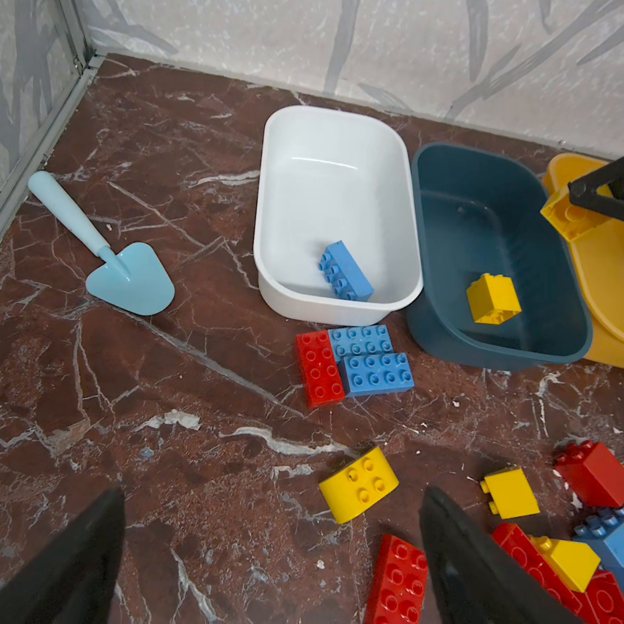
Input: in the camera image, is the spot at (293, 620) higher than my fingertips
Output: No.
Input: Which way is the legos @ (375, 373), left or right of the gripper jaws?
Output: Right.
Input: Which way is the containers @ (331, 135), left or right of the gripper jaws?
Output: Right.
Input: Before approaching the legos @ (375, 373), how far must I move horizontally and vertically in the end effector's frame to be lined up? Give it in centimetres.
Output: 10.1cm right and 10.9cm down.
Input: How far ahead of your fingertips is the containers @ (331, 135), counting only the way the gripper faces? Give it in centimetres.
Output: 41.8cm.
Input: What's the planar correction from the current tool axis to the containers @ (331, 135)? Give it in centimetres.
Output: 8.1cm right and 7.4cm up.
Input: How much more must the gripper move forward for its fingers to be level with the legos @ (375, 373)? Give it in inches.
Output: 8.1in.
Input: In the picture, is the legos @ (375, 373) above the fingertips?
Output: Yes.
